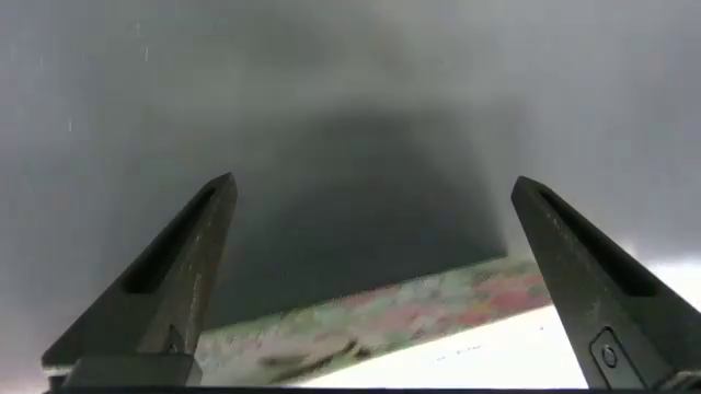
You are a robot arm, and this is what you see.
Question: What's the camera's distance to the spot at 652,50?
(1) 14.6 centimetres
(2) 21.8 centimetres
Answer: 2

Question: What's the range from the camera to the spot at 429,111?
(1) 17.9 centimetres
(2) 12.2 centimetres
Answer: 1

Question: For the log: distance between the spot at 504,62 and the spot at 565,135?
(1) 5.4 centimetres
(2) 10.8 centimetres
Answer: 1

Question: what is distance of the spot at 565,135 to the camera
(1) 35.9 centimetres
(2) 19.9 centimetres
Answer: 2

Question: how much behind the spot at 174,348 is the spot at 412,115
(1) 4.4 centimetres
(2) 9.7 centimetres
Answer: 2

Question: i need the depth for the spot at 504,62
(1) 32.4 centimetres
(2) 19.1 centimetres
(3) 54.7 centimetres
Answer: 2

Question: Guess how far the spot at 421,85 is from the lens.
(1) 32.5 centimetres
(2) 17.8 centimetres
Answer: 2

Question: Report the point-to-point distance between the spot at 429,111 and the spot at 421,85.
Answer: 1.3 centimetres

